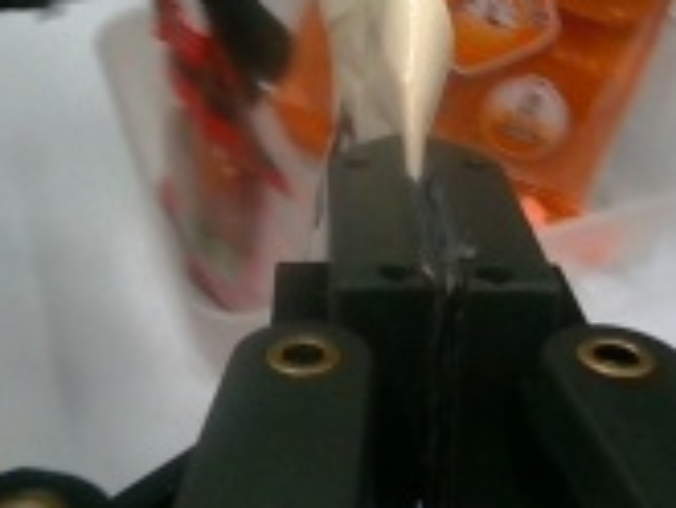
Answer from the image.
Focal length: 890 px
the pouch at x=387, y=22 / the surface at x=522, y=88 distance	28 centimeters
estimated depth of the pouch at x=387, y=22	11 centimeters
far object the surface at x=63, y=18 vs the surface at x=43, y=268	The surface at x=63, y=18
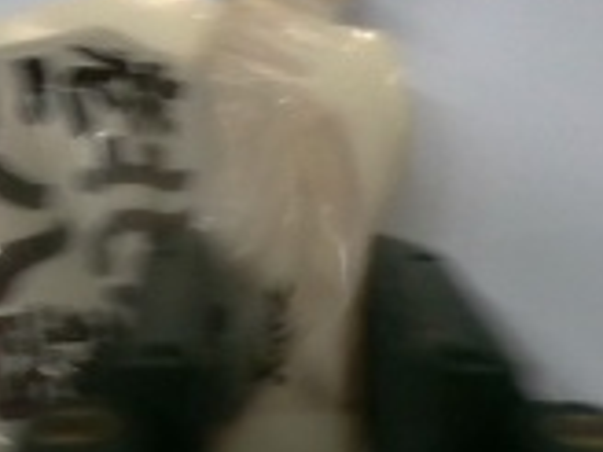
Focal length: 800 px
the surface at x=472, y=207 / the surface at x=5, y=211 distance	7 centimeters
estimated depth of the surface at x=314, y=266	9 centimeters
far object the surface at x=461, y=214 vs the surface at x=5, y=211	The surface at x=461, y=214
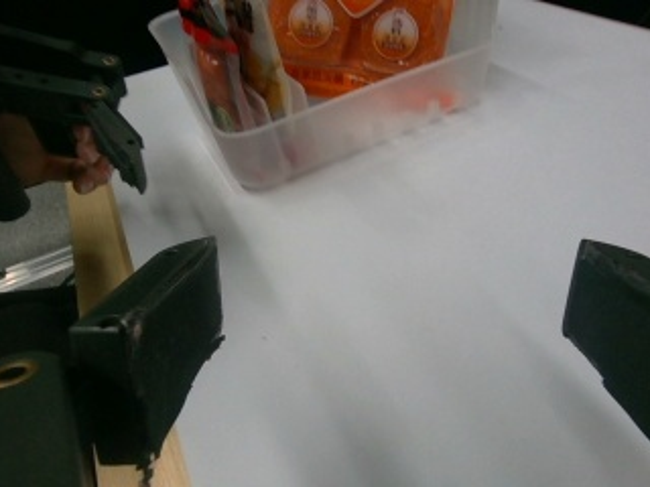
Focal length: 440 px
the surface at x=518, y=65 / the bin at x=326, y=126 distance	22 centimeters
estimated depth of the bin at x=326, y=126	29 centimeters
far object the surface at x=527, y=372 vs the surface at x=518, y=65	The surface at x=518, y=65
